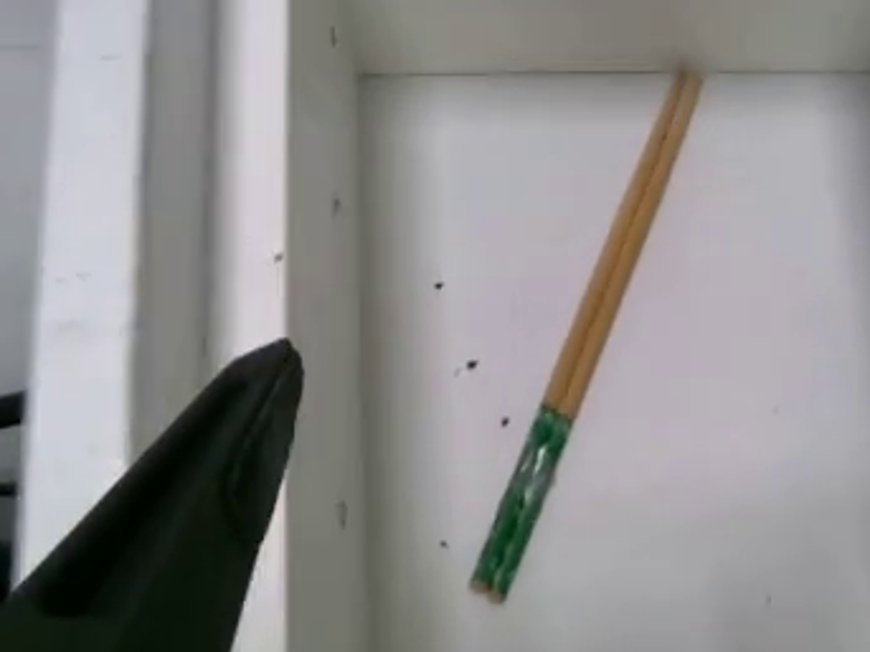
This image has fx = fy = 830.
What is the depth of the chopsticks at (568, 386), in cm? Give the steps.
Physical size ≈ 22.5 cm
Endpoints: (486, 592), (694, 72)
Apparent size = √((694 - 486)² + (592 - 72)²) = 560 px
Distance = focal length · physical size / apparent size = 830 · 22.5 / 560 = 33.3 cm
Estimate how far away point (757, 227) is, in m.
0.332
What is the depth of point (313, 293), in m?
0.217
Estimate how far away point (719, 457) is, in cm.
31.1
